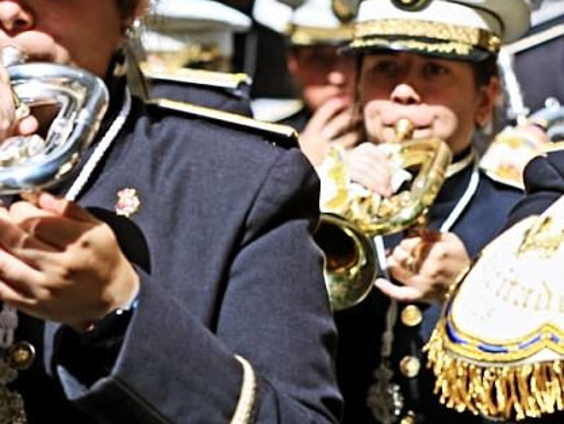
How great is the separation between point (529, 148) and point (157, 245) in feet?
18.7

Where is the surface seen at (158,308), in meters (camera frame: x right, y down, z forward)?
(-0.16, 0.12, 6.71)

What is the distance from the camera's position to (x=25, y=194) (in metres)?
6.56

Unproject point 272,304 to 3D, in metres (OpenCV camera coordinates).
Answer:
(-0.01, 0.13, 7.19)

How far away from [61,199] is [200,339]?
289 millimetres

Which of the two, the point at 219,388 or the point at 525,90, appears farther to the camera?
the point at 525,90

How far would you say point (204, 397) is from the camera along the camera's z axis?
670cm

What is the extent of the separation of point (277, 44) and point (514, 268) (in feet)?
43.8

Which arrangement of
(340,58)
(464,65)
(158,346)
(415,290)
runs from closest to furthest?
(158,346), (415,290), (464,65), (340,58)

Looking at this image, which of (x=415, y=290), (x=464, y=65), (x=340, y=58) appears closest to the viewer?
(x=415, y=290)

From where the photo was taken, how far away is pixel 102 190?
7.44 metres

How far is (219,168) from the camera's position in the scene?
748 centimetres

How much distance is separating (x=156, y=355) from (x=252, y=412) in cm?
18

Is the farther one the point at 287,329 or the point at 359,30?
the point at 359,30

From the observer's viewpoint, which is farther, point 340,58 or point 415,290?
point 340,58

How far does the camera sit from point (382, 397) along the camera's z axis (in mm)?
11460

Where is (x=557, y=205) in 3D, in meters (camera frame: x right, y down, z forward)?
(0.38, -0.01, 7.14)

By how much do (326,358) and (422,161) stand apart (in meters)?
4.28

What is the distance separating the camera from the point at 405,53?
41.1ft

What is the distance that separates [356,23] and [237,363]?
622 cm

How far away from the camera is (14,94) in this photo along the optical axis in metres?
6.77

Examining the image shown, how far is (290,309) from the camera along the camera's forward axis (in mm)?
7196

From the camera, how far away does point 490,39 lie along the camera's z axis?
12764 mm
